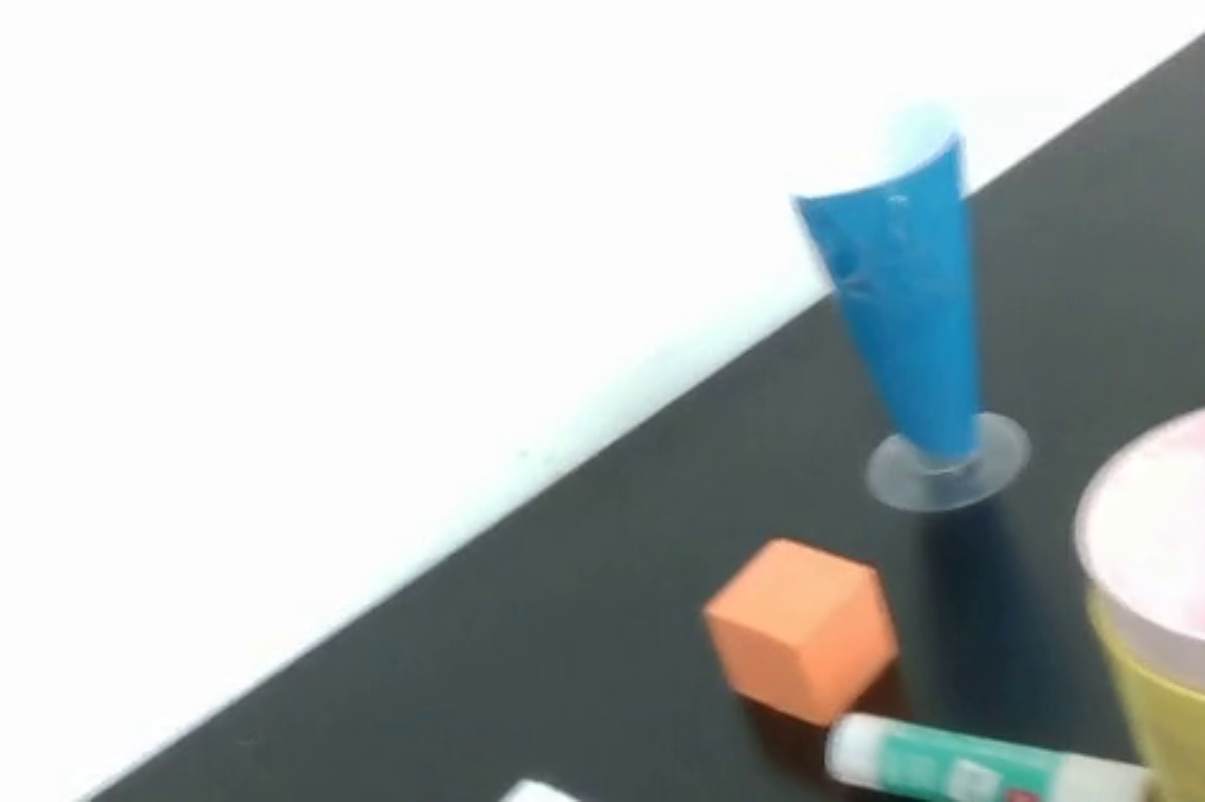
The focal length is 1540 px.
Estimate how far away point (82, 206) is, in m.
0.508
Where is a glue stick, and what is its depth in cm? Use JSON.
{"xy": [873, 752], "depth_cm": 42.7}
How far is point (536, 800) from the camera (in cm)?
45.2
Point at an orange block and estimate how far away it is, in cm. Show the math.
Position in the image: (800, 625)
Edges: (743, 568), (863, 688)
Apparent span = sqrt((863 - 743)^2 + (688 - 568)^2) = 170 px
Actual span ≈ 5.1 cm
Depth = focal length * actual span / apparent span = 1540 * 5.1 / 170 = 46.2 cm
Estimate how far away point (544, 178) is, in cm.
59.3
